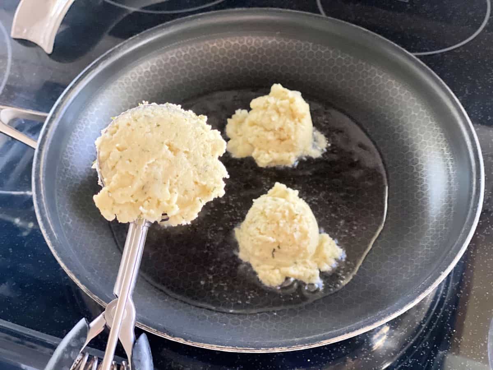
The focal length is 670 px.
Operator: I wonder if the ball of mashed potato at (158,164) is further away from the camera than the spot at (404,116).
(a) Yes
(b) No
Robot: (b)
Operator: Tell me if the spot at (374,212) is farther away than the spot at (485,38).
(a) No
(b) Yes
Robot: (a)
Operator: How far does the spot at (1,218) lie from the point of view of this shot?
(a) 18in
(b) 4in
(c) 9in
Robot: (a)
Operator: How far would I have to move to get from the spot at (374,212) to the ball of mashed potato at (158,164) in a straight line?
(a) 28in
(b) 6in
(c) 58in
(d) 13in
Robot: (b)
